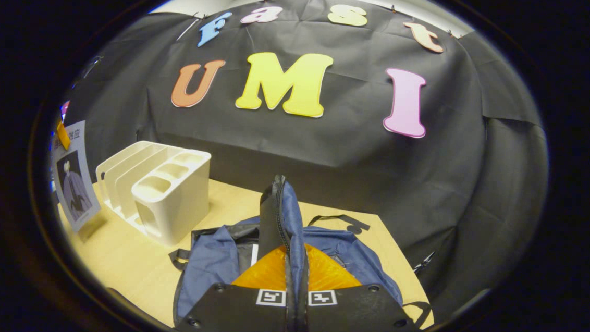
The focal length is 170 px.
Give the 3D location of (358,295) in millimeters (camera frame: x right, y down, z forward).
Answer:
(31, 67, 53)

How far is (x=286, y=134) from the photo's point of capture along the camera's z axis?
1.977 ft

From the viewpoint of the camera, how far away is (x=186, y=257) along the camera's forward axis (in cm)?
25.1

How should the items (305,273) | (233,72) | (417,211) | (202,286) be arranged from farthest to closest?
(233,72) > (417,211) > (202,286) > (305,273)

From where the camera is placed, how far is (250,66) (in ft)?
1.98

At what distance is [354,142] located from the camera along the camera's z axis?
0.54 m

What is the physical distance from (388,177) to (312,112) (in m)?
0.37

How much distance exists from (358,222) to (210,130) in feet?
2.38

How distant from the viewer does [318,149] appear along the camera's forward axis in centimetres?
58.0

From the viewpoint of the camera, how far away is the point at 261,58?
589 mm

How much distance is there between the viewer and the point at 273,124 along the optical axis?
612 millimetres

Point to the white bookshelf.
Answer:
(164, 189)

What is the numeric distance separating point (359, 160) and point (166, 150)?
63.3 centimetres

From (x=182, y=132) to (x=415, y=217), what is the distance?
3.719ft

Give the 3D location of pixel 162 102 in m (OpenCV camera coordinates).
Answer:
(-0.762, -0.452, 0.708)

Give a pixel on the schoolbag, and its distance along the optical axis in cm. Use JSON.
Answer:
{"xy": [213, 257], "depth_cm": 24.3}

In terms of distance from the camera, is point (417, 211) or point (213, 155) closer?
point (417, 211)

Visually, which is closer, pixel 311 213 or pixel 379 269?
pixel 379 269

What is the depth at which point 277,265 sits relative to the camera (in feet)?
0.32
